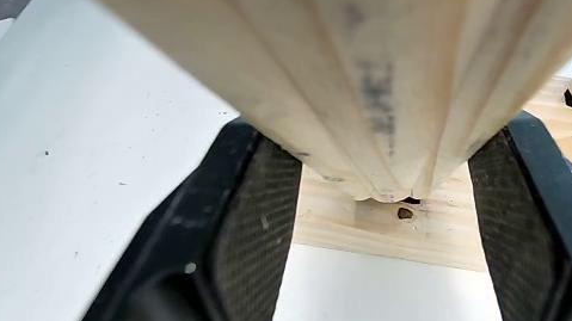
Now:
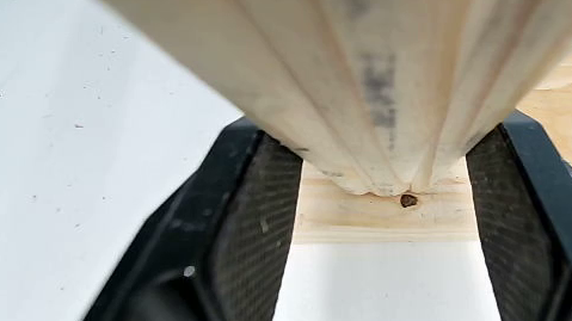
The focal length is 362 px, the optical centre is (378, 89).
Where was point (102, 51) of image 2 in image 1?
[148, 114]
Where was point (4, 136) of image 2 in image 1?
[48, 193]
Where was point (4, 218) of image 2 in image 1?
[41, 275]
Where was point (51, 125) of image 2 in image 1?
[96, 183]
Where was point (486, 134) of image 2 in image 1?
on the gripper
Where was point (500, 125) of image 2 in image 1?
on the gripper
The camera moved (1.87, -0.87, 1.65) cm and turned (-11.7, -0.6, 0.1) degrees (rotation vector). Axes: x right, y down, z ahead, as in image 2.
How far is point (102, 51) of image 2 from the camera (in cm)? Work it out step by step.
In image 1: (148, 114)
Lens distortion: small
With the camera's turn undone = (148, 114) rotated by (11.7, 0.6, -0.1) degrees = (152, 40)
Parallax in x = 152 − 102 = 50 px
Pixels from centre = 152 − 378 = -226 px
Depth = (focal length × move right − pixels from centre × move ahead) ÷ parallax = (362 × 1.87 − (-226) × 1.65) ÷ 50 = (676.94 − (-372.9)) ÷ 50 = 1049.84 ÷ 50 = 21.0 cm
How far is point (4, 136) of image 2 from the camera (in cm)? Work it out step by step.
In image 1: (48, 193)
Lens distortion: small
With the camera's turn undone = (48, 193) rotated by (11.7, 0.6, -0.1) degrees = (67, 116)
Parallax in x = 67 − 4 = 63 px
Pixels from centre = 67 − 378 = -311 px
Depth = (focal length × move right − pixels from centre × move ahead) ÷ parallax = (362 × 1.87 − (-311) × 1.65) ÷ 63 = (676.94 − (-513.15)) ÷ 63 = 1190.09 ÷ 63 = 18.9 cm
